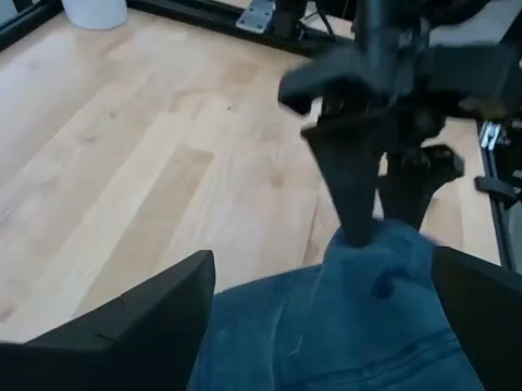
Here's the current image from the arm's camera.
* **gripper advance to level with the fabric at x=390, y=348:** 55 millimeters
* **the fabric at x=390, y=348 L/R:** right
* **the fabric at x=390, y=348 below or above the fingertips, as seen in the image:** below
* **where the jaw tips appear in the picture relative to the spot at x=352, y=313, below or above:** above
